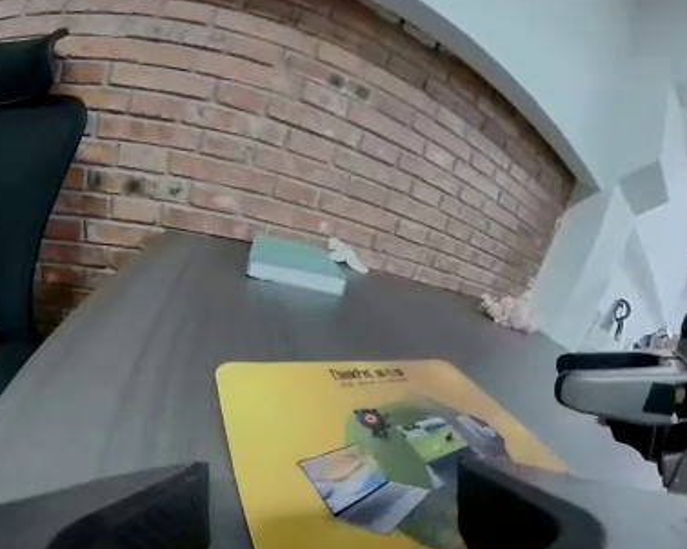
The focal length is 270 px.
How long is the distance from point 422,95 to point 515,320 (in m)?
0.692

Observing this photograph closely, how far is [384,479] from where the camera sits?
136 mm

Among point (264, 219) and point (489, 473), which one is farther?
point (264, 219)

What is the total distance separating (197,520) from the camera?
0.215 feet

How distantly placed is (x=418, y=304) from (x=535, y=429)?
0.380 metres

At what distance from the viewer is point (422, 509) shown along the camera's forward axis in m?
0.119

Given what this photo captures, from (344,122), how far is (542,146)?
822 mm

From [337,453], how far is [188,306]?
8.90 inches

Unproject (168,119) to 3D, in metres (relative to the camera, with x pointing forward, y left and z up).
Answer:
(0.523, 0.373, 0.352)

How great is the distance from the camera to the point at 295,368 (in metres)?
0.227

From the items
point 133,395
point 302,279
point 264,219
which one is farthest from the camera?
point 264,219

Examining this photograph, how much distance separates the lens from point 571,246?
1057 mm

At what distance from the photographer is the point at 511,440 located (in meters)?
0.205

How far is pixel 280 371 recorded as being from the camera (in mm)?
215

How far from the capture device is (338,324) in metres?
0.355

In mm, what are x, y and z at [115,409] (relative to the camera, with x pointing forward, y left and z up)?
(125, 140, -75)

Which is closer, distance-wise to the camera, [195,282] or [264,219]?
[195,282]

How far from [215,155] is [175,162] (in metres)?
0.089

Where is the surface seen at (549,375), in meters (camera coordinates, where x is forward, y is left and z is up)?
(0.434, -0.406, -0.180)

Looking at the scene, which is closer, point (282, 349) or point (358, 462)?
point (358, 462)

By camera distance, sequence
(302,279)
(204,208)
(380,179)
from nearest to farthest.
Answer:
(302,279)
(204,208)
(380,179)

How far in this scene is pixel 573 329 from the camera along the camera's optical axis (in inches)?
44.13

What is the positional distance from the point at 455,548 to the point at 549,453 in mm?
181
